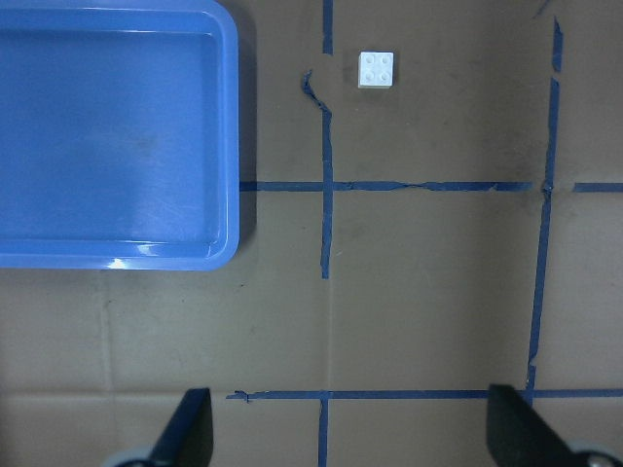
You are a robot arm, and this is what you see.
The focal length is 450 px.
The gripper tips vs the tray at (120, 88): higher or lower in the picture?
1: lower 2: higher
1
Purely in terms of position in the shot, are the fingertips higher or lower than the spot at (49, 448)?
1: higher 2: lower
1
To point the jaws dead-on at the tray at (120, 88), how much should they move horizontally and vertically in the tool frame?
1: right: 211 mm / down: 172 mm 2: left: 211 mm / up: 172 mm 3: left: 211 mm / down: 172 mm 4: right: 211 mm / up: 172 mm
2
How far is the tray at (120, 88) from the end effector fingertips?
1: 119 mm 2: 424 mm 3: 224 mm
2
